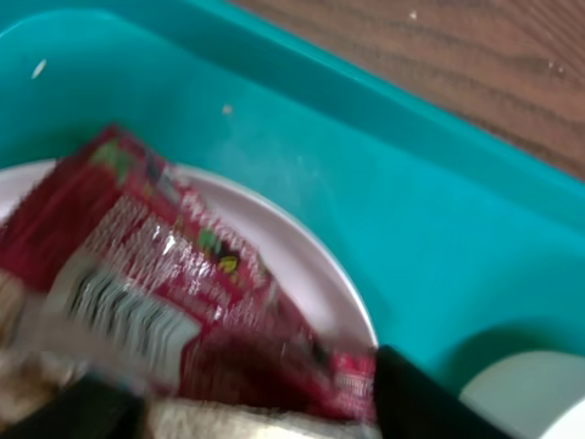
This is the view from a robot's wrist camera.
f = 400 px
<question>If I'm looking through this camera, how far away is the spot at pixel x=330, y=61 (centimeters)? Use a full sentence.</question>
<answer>The z-distance from the camera to the spot at pixel x=330, y=61 is 13.7 cm.</answer>
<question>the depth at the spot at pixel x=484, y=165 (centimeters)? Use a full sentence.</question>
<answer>Seen from the camera, the spot at pixel x=484, y=165 lies at a depth of 16.6 cm.</answer>
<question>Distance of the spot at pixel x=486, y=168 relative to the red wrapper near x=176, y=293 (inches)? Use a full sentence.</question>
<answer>The segment joining the red wrapper near x=176, y=293 and the spot at pixel x=486, y=168 has a length of 5.5 in.</answer>
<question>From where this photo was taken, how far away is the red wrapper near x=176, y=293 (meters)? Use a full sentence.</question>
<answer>The camera sees the red wrapper near x=176, y=293 at a depth of 0.079 m.</answer>
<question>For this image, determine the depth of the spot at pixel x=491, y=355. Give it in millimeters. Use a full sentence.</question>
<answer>The range from the camera to the spot at pixel x=491, y=355 is 189 mm.</answer>
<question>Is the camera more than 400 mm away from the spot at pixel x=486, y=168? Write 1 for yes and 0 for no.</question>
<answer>0</answer>
